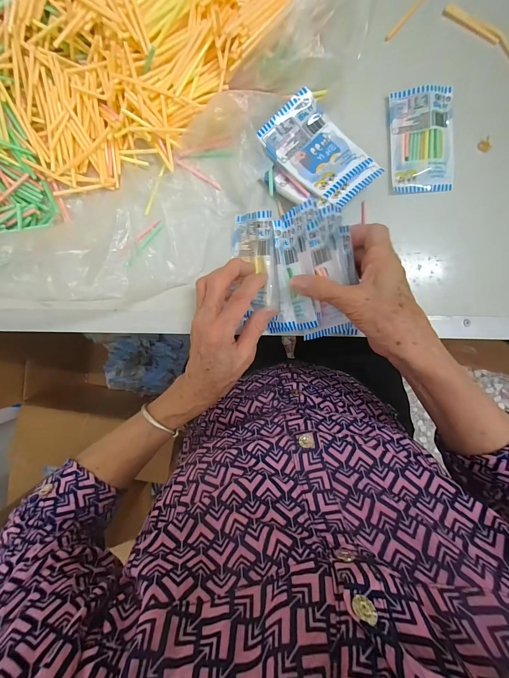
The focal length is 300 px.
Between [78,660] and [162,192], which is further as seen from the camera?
[162,192]

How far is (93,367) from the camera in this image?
0.98m

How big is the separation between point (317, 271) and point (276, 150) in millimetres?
140

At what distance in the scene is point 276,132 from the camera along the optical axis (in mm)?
312

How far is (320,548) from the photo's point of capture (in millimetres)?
182

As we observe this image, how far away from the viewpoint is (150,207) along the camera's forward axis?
334 millimetres

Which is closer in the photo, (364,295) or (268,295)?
(364,295)

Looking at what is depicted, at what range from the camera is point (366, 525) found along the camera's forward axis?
208 millimetres

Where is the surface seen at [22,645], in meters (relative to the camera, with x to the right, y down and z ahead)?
(-0.127, 0.168, 0.166)

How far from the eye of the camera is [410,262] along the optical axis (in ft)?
1.09

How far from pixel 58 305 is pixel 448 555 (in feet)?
1.36

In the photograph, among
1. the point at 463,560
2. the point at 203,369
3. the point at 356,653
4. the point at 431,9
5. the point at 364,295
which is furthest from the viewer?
the point at 431,9

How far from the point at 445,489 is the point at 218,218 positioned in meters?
0.32

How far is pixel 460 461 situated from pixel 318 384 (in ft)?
0.51

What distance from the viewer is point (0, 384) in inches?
26.74

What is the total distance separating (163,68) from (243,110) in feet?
0.30

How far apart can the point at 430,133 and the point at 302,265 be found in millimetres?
206

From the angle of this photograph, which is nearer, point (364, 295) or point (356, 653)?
point (356, 653)

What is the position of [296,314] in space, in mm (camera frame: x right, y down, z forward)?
(41, -24, 300)

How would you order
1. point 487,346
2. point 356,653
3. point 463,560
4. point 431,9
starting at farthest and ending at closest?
point 487,346 → point 431,9 → point 463,560 → point 356,653

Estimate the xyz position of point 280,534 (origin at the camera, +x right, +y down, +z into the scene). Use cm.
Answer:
(1.7, 12.4, 19.1)

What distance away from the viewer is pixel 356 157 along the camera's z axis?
0.989 ft

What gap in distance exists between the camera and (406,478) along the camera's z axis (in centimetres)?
23.3
